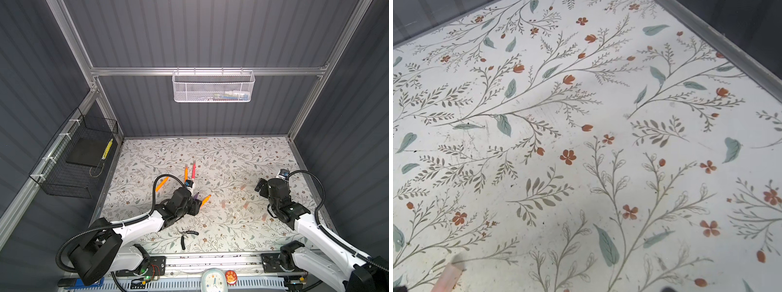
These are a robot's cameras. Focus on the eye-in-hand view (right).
How far is the lone cap at [445, 289] from me, looking through this camera? Tell me briefly.
Close to 19.2 centimetres.

What is the distance between the spot at pixel [715, 60] and the lone cap at [445, 289], measured point to point? Tell me briefly.
~35.9 centimetres

From where this photo was taken, how far away is the spot at pixel [457, 244]? Answer in a sentence.
I'd estimate 22.0 centimetres.

I'm wondering how far the spot at pixel [457, 244] is from the spot at pixel [457, 110]. Answer in a sentence.
It's about 16.4 centimetres.

Give me the range from the camera to the spot at pixel [401, 49]. Tell me briefly.
Maybe 37.6 centimetres.

How far is it from the spot at pixel [606, 84] over to the spot at pixel [671, 122]? Tell me briefly.
~8.5 centimetres

How far into the scene is the spot at pixel [715, 60], counting from the camera? Answer in a sentence.
Its depth is about 32.8 centimetres.

